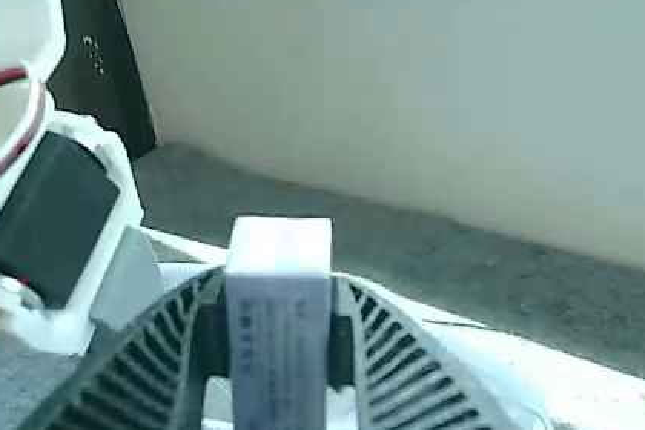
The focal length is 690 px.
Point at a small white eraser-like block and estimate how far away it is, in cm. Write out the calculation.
Position in the image: (277, 271)
Opposite edges: (231, 370), (326, 370)
Size in pixels = 326 − 231 = 95 px
True size ≈ 1.7 cm
Depth = focal length × true size / size in pixels = 690 × 1.7 / 95 = 12.3 cm
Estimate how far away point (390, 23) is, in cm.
52.3
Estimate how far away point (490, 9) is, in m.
0.465
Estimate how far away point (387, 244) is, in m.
0.546
